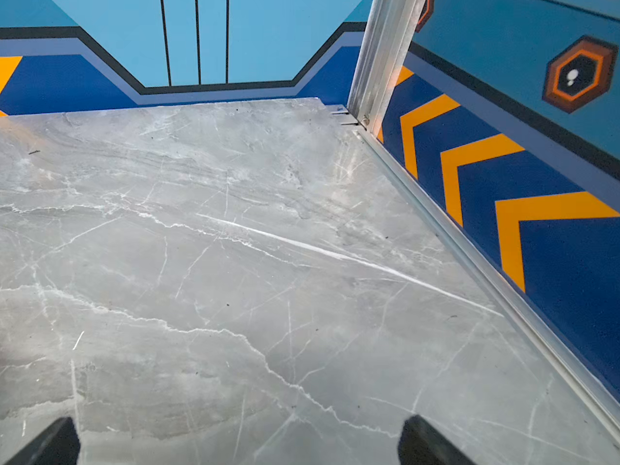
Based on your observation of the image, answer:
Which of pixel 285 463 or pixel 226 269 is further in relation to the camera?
pixel 226 269

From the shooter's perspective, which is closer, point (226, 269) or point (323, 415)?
point (323, 415)

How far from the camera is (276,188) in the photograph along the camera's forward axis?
0.309 meters

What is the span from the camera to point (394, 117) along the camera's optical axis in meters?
0.478

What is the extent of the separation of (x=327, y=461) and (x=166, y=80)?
0.406 m

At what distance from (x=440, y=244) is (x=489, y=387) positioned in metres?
0.111

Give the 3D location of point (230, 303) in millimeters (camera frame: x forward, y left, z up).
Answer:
(212, 54, -45)

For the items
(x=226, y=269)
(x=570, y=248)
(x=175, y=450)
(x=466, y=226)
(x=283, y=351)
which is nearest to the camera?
(x=175, y=450)

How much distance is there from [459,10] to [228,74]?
25.2 cm

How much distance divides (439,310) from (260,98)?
0.339 m

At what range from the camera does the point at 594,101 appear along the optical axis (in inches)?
11.37

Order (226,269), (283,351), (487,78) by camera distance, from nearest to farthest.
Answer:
1. (283,351)
2. (226,269)
3. (487,78)

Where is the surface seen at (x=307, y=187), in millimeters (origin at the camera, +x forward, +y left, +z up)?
(319, 6, 39)

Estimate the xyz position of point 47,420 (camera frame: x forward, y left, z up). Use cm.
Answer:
(13.9, 13.3, -9.0)

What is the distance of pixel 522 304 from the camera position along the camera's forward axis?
13.32 inches

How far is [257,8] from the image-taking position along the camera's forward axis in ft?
1.262

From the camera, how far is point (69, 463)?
7.6 cm

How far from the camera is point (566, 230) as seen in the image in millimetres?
312

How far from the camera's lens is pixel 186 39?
37.0cm

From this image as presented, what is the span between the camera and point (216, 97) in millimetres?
425

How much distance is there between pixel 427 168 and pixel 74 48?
1.396 ft

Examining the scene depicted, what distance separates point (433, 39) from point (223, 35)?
0.772ft
